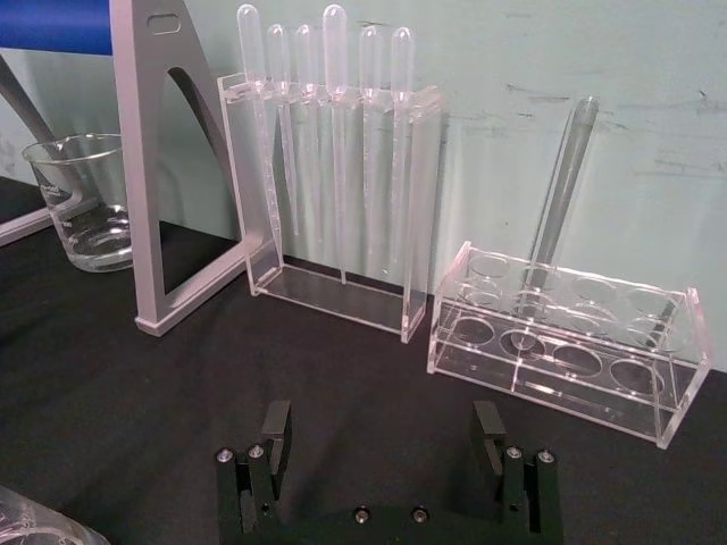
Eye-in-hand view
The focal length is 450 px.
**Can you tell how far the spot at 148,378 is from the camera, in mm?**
approx. 325 millimeters

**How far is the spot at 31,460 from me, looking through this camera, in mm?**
approx. 268 millimeters

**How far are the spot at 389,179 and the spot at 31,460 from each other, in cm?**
approx. 31.3 centimeters

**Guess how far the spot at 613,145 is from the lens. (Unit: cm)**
approx. 29.0 centimeters

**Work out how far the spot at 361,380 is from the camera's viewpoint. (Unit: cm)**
approx. 32.3 centimeters

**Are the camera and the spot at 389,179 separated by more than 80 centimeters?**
no

